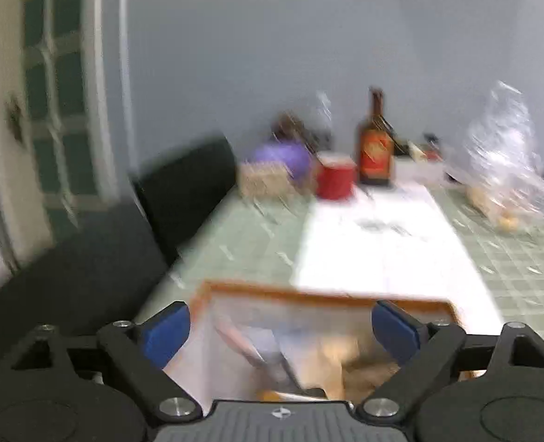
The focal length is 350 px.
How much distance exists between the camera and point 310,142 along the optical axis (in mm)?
982

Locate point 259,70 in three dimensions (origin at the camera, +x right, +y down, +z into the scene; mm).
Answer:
(-38, -450, 975)

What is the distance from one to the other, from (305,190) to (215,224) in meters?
0.255

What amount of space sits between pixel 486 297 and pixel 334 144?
2.285ft

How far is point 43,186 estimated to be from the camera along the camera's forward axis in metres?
1.488

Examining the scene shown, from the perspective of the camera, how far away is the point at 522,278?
1.500 ft

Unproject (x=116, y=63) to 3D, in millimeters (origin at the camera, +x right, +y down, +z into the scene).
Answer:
(-539, -546, 1035)

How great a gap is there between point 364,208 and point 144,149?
79.5 centimetres

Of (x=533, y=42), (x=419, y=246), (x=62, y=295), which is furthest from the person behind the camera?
(x=533, y=42)

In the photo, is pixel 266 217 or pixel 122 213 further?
pixel 266 217

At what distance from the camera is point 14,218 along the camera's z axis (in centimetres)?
145.8

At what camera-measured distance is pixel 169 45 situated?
38.95 inches

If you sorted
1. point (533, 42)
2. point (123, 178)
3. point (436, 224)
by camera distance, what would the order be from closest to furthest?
1. point (436, 224)
2. point (533, 42)
3. point (123, 178)

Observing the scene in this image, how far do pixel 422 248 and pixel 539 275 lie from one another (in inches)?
8.71

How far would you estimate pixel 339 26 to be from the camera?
883mm

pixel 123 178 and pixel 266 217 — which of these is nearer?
pixel 266 217

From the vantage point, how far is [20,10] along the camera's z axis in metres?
1.127

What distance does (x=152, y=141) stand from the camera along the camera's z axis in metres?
1.131

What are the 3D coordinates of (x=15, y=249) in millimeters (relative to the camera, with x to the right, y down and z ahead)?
(-1356, 141, 1478)

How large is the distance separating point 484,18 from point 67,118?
5.328 feet

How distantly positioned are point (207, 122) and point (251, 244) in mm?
606

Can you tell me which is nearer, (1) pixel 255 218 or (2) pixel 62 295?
(2) pixel 62 295

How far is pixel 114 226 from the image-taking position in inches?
18.45
